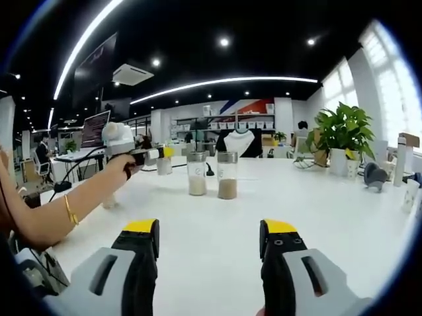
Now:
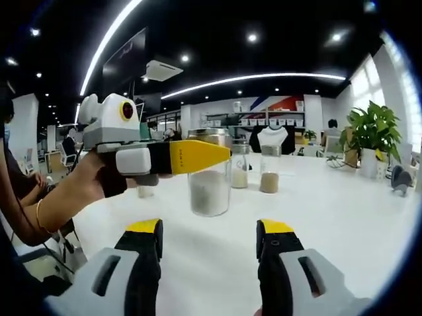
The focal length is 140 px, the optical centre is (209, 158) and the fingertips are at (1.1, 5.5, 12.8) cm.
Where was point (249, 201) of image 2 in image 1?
[207, 208]
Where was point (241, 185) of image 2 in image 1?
[199, 192]
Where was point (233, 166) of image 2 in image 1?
[192, 174]
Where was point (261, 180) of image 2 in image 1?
[219, 187]
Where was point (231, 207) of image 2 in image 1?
[190, 214]
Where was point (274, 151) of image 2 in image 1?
[230, 158]
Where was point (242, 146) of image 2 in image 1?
[198, 154]
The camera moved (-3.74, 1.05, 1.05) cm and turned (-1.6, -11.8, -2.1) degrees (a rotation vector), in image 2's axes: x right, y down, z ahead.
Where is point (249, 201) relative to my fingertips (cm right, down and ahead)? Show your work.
In image 1: (207, 208)
Lens distortion: too large to triangulate
Depth by eye ≈ 30.0 cm
Right of the camera ≈ 9.0 cm
Down from the camera ≈ 9.9 cm
Offset = (right, down, depth) - fingertips = (9.0, 9.9, 30.0) - (1.1, 5.5, 12.8) = (7.9, 4.4, 17.2) cm
Between the fingers? no
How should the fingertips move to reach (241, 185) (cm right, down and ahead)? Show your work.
In image 1: (199, 192)
Lens distortion: too large to triangulate
Depth by eye ≈ 37.5 cm
Right of the camera ≈ 8.7 cm
Down from the camera ≈ 7.4 cm
Offset = (right, down, depth) - fingertips = (8.7, 7.4, 37.5) - (1.1, 5.5, 12.8) = (7.6, 1.9, 24.7) cm
Between the fingers? no
